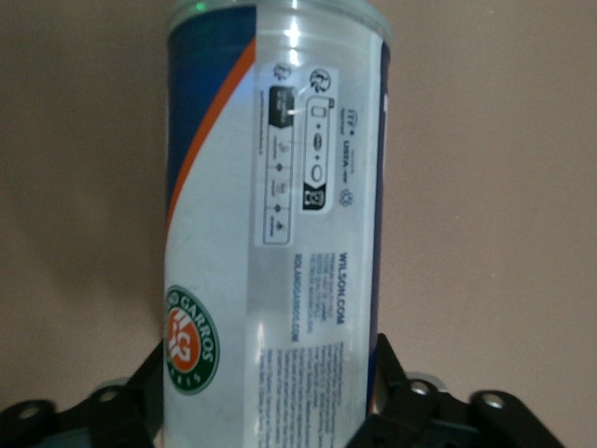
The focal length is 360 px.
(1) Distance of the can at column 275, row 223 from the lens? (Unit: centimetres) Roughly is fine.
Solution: 10
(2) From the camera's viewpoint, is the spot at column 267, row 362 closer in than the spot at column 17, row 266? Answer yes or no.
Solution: Yes.
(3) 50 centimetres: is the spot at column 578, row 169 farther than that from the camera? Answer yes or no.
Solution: No.
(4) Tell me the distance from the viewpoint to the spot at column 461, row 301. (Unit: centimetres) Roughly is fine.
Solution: 20
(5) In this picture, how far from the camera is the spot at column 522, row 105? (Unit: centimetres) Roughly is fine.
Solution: 20
